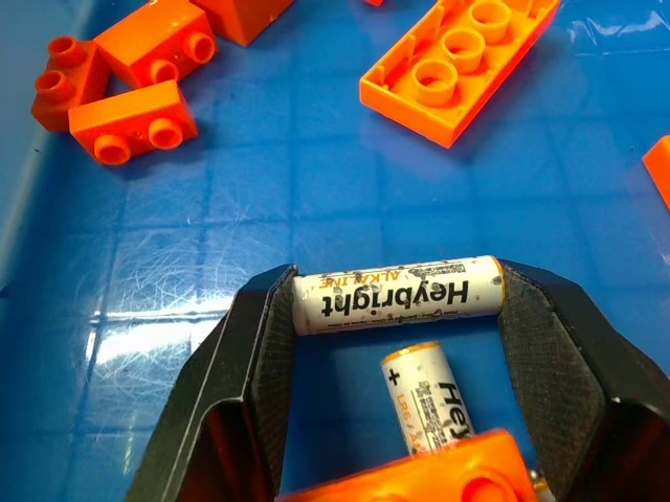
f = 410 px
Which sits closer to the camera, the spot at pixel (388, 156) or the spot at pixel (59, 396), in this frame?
the spot at pixel (59, 396)
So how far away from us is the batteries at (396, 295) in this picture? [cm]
about 9.4 centimeters
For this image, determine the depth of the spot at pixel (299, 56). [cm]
about 14.1 centimeters
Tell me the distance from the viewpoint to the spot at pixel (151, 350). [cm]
about 10.1 centimeters
